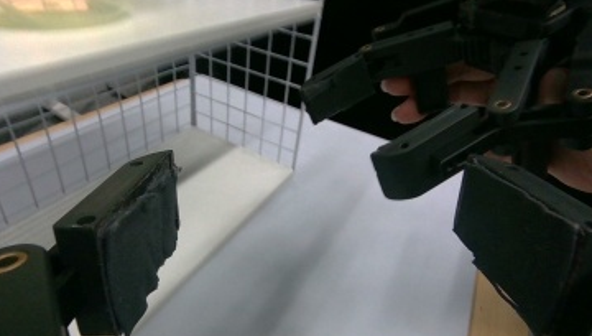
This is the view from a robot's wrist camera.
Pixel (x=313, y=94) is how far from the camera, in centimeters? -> ~19.9cm
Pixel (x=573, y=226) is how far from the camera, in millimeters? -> ~65mm
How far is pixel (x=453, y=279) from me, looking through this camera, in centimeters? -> ~34.3cm
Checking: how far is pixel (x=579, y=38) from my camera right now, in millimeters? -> ~143mm
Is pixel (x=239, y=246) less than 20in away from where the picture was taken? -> Yes
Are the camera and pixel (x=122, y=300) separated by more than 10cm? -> No
